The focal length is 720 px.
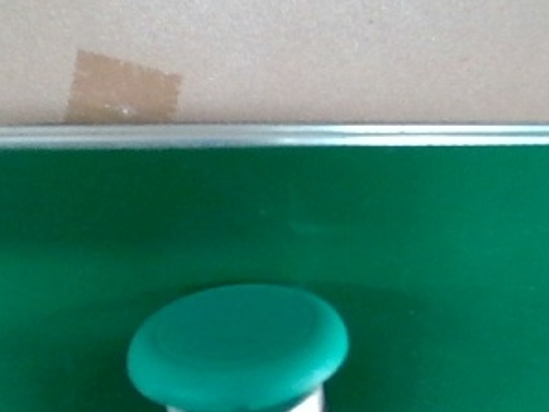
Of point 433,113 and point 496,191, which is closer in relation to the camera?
point 496,191

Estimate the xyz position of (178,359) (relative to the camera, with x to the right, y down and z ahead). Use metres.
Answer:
(-0.016, 0.026, 0.121)

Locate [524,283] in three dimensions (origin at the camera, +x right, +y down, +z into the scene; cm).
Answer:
(5.1, 1.6, 14.5)

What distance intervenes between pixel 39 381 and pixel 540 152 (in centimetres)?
11.0

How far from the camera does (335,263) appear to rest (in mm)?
142

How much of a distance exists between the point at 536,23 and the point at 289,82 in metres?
0.07

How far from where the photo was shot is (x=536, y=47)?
7.96 inches

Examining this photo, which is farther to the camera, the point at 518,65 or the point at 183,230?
the point at 518,65

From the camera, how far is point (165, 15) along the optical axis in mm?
195

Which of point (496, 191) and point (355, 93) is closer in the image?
point (496, 191)

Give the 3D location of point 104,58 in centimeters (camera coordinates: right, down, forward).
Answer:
(-4.6, -4.0, 19.7)

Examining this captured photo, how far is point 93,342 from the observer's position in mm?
142

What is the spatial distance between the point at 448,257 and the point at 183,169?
2.16 inches

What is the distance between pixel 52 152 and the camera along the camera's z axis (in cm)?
13.3

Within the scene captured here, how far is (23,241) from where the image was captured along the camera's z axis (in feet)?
0.45

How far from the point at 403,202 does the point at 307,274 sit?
0.02m

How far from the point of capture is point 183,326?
0.421 ft

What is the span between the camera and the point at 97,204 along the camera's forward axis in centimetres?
13.6

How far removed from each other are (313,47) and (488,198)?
0.08 m

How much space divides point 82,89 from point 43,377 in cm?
8.7

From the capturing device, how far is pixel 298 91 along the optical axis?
0.20 meters
